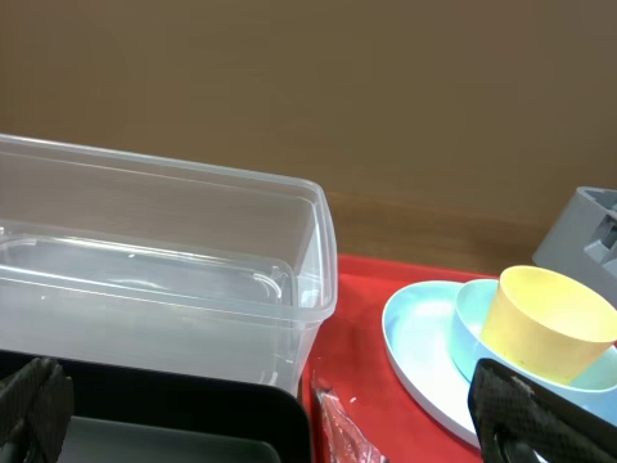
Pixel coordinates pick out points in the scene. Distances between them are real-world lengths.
Q1. Can you measure the spot at (369, 386) to the spot at (187, 387)?
A1. 6 in

Q2. At which pixel can you see a pale blue bowl, and how far away, in inches?
A2. (474, 337), 12 in

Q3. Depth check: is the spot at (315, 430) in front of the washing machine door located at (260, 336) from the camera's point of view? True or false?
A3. I don't see the washing machine door anywhere in the frame.

Q4. Point to the brown wall, then give the depth in inches.
A4. (246, 77), 22 in

